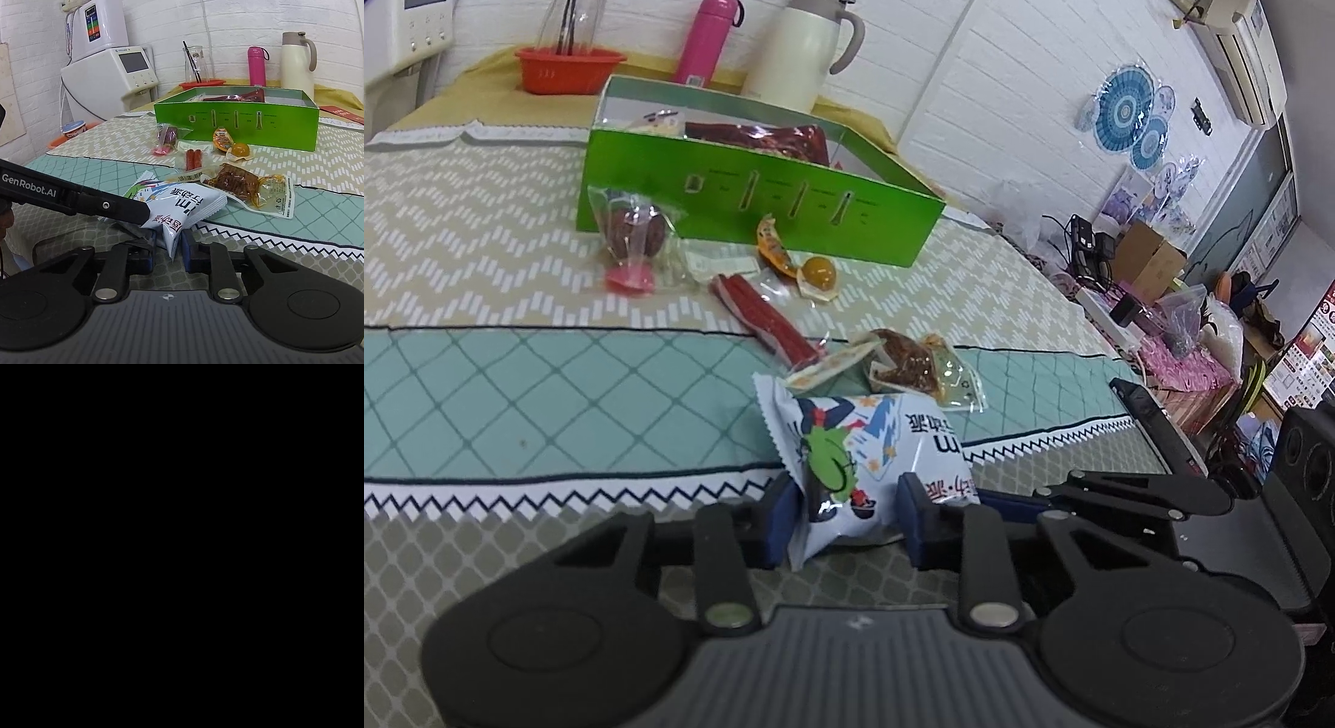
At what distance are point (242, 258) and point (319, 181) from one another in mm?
194

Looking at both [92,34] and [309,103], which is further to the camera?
[92,34]

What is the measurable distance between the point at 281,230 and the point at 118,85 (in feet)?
2.76

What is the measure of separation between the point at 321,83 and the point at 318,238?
788 mm

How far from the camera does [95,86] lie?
834mm

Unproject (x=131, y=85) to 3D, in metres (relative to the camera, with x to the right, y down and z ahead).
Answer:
(-0.204, -0.400, 0.786)

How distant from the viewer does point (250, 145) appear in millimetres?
321

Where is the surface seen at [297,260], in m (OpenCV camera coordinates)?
(0.090, 0.061, 0.137)

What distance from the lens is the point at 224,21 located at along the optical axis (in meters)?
0.67

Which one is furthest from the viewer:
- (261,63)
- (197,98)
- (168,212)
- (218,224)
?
(261,63)

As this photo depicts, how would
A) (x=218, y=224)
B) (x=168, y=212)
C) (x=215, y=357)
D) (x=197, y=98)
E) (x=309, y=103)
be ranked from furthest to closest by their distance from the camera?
(x=197, y=98) → (x=309, y=103) → (x=218, y=224) → (x=168, y=212) → (x=215, y=357)

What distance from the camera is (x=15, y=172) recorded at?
0.08m

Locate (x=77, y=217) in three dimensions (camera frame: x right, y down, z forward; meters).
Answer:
(-0.118, 0.040, 0.213)

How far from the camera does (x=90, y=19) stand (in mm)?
669

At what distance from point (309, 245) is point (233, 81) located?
2.677 feet

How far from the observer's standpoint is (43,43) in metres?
0.78

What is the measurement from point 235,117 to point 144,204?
231 mm

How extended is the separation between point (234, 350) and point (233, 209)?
0.563 ft

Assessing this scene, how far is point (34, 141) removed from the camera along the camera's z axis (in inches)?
35.77

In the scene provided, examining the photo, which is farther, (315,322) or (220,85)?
(220,85)

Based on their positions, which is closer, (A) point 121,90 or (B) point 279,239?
(B) point 279,239

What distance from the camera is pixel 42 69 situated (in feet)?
2.73

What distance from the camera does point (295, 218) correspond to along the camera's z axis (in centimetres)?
17.5
